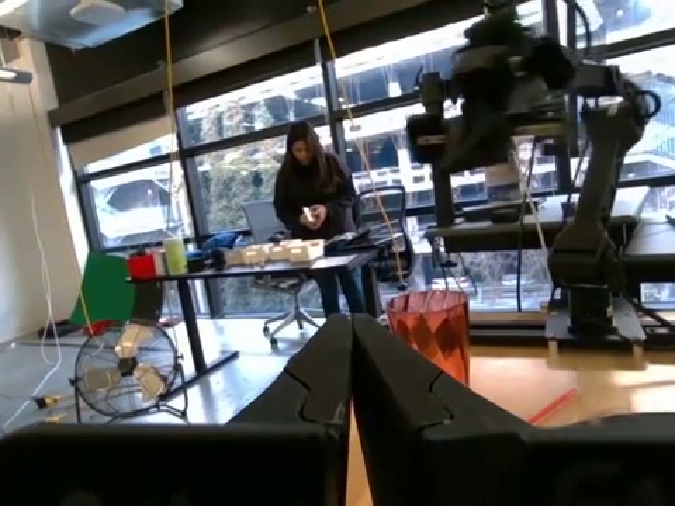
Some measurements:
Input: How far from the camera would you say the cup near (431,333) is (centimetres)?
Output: The cup near (431,333) lies at roughly 50 cm from the camera.
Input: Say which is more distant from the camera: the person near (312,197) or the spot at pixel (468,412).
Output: Measured from the camera, the farther of the person near (312,197) and the spot at pixel (468,412) is the person near (312,197).
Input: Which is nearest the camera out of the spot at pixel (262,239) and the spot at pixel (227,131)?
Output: Weighing the spot at pixel (262,239) against the spot at pixel (227,131) for camera distance, the nearer is the spot at pixel (262,239).
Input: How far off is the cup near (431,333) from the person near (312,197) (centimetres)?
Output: Taking depth into account, the person near (312,197) and the cup near (431,333) are 255 cm apart.
